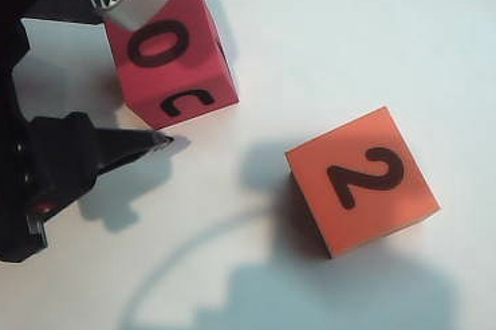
If a robot asked for the rightmost of the red block at (172, 63) and the orange block at (359, 179) picked the red block at (172, 63), did it make a mistake?
a: no b: yes
Answer:
b
In 'from the camera, the red block at (172, 63) is on the ___ of the orange block at (359, 179)', which option is correct, left or right?
a: right b: left
Answer:
b
Once the picture is rotated 180 degrees, which would have the larger top-origin y pixel value, the orange block at (359, 179) or the red block at (172, 63)?
a: the red block b: the orange block
Answer:
a
